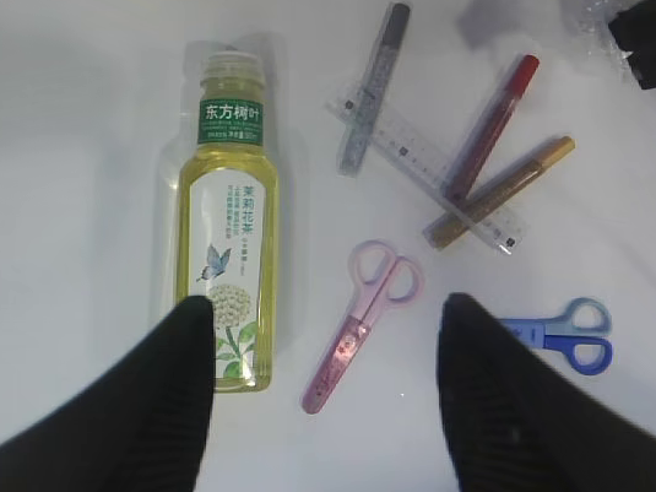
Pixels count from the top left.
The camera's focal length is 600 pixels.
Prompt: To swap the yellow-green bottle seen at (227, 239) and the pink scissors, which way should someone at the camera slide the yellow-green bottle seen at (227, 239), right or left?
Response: Right.

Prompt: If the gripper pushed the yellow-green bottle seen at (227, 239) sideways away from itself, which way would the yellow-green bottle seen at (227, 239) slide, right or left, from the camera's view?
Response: Left.

